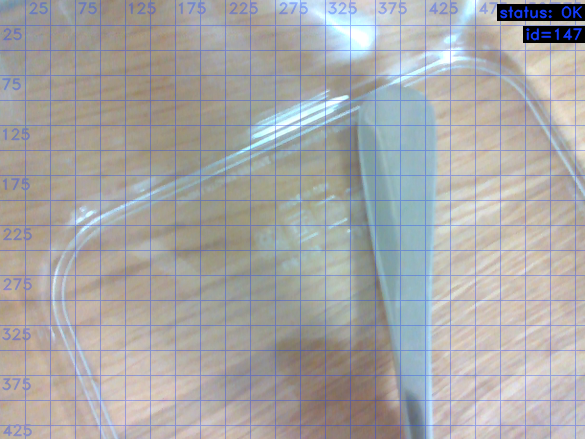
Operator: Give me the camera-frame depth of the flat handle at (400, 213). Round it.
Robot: 16 cm from the camera.
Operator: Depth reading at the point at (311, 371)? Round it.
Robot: The point at (311, 371) sits about 15 cm away.
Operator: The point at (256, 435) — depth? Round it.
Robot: Somewhere near 15 cm.
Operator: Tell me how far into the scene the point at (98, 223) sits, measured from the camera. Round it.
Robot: About 16 cm.
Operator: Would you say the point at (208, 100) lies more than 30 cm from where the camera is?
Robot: No.
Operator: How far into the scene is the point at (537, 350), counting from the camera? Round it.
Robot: I'd say 15 cm.
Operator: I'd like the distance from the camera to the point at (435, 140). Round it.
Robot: Close to 16 cm.
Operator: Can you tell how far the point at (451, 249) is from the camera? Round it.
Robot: Looks like 16 cm.
